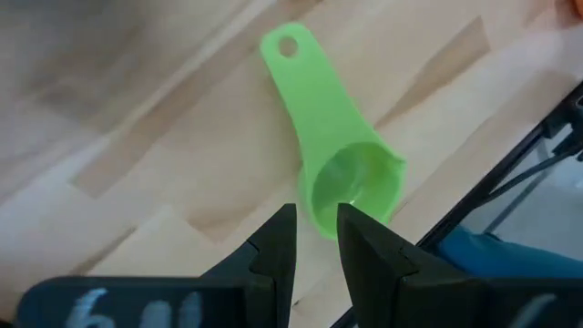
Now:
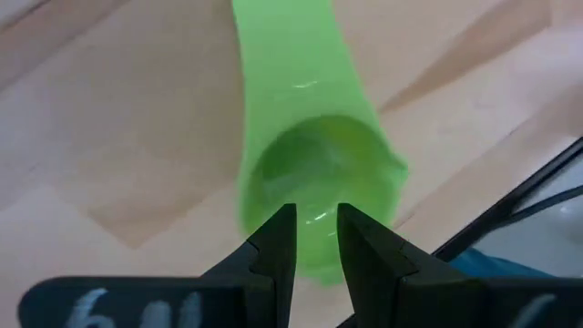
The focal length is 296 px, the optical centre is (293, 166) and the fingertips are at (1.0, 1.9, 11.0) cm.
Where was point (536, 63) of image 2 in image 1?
[487, 76]
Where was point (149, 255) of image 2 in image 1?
[227, 247]
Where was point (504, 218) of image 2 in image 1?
[486, 196]
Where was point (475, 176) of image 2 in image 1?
[457, 163]
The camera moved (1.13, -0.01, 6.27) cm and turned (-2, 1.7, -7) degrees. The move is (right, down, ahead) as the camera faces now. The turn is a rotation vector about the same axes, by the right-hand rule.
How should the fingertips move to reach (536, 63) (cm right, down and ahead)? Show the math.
Same point in image 1: (487, 76)
Lens distortion: small
With the camera's turn undone = (487, 76) rotated by (2, -1.7, 7) degrees = (486, 90)
Disparity in x = 486 − 536 = -50 px
Pixels from centre = 486 − 293 = 193 px
Depth = (focal length × move right − pixels from centre × move ahead) / disparity = (296 × 1.13 − 193 × 6.27) / (-50) = (334.48 − 1210.11) / (-50) = -875.63 / (-50) = 17.5 cm
Right of the camera ≈ 14.6 cm
Down from the camera ≈ -6.2 cm
Offset = (right, down, depth) − fingertips = (14.6, -6.2, 17.5) − (1.0, 1.9, 11.0) = (13.6, -8.1, 6.5) cm
Between the fingers? no
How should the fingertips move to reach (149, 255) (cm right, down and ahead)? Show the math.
Same point in image 1: (227, 247)
Lens distortion: small
With the camera's turn undone = (227, 247) rotated by (2, -1.7, 7) degrees = (210, 227)
Disparity in x = 210 − 149 = 61 px
Pixels from centre = 210 − 293 = -83 px
Depth = (focal length × move right − pixels from centre × move ahead) / disparity = (296 × 1.13 − (-83) × 6.27) / 61 = (334.48 − (-520.41)) / 61 = 854.89 / 61 = 14.0 cm
Right of the camera = (x − centre x) × depth / focal length = (149 − 293) × 14.0 / 296 = -6.8 cm
Down from the camera = (y − centre y) × depth / focal length = (255 − 166) × 14.0 / 296 = 4.2 cm
Offset = (right, down, depth) − fingertips = (-6.8, 4.2, 14.0) − (1.0, 1.9, 11.0) = (-7.8, 2.3, 3.0) cm
Between the fingers? no
